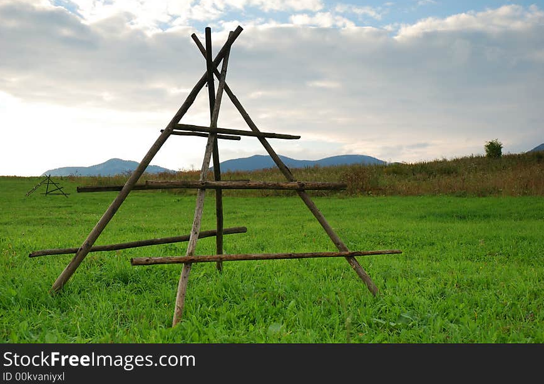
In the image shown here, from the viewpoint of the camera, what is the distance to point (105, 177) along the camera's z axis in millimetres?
33960

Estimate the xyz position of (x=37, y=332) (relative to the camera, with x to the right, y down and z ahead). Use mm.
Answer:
(-2744, 1647, 4808)

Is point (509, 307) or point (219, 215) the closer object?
point (509, 307)

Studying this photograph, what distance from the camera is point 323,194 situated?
81.4 feet

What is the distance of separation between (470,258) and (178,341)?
7412 millimetres

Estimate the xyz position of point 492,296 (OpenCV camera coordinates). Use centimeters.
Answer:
(326, 154, 606)

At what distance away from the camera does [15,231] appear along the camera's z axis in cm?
1318

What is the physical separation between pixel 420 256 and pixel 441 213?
783 cm

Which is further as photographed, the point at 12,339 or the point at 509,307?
the point at 509,307

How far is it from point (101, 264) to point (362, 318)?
499 centimetres

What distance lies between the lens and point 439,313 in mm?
5300

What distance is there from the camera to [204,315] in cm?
522

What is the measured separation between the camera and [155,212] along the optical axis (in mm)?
20182

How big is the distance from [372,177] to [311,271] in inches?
764

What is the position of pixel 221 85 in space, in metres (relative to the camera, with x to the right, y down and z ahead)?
(-0.75, -1.61, 6.19)

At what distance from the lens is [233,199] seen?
981 inches

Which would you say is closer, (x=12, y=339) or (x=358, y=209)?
(x=12, y=339)

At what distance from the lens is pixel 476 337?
15.2 feet

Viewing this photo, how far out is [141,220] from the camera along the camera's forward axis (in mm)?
17181

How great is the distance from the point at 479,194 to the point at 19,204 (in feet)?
83.8

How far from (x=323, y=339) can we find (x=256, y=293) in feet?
5.32
